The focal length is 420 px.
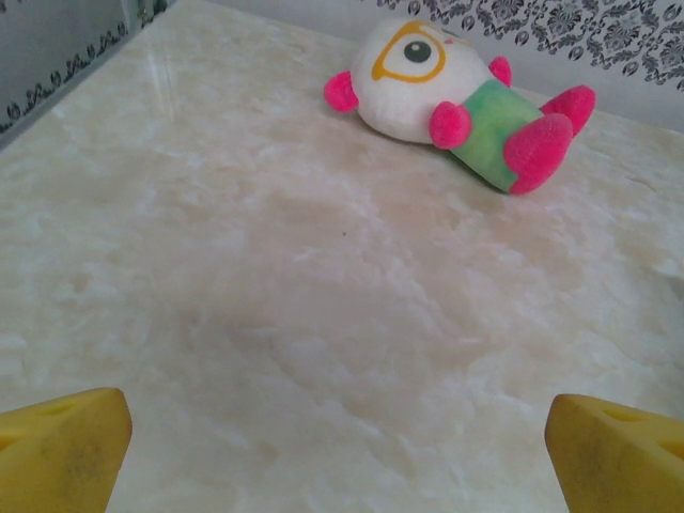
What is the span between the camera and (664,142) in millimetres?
445

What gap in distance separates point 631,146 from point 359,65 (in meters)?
0.304

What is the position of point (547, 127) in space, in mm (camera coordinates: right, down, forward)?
(140, -87, 275)

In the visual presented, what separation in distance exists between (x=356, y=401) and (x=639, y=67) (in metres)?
0.469

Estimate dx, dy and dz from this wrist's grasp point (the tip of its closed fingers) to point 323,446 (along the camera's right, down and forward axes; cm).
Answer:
(-0.7, 6.0, 11.9)

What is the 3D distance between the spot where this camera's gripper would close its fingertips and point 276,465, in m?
0.133

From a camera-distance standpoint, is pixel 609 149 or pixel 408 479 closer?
pixel 408 479

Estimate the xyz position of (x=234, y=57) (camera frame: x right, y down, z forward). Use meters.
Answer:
(-0.100, -0.201, 0.415)

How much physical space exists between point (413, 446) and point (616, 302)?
0.633 feet

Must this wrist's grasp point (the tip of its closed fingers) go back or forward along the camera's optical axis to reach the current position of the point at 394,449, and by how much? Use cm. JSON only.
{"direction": "forward", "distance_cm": 12.4}

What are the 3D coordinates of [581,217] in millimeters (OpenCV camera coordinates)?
(208, -36, 351)

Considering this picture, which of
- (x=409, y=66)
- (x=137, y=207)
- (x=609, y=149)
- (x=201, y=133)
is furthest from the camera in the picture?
(x=609, y=149)

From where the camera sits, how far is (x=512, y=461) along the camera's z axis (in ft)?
0.732

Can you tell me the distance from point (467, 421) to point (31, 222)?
0.958 ft

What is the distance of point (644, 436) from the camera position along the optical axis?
71 mm

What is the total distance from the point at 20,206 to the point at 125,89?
0.475 ft

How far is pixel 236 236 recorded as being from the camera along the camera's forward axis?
284 millimetres

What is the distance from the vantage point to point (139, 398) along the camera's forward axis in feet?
0.699

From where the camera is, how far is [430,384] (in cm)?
24.2

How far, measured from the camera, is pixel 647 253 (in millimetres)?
336

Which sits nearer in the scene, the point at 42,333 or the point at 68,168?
the point at 42,333

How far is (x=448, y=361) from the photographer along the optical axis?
253 millimetres

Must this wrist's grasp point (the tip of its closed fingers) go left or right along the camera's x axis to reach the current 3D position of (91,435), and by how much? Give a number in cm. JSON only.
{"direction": "left", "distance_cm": 4.8}

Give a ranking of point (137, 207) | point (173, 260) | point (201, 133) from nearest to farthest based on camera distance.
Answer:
1. point (173, 260)
2. point (137, 207)
3. point (201, 133)

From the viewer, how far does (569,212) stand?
35.3 cm

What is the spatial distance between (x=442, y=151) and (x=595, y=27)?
8.81 inches

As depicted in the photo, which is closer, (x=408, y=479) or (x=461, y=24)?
(x=408, y=479)
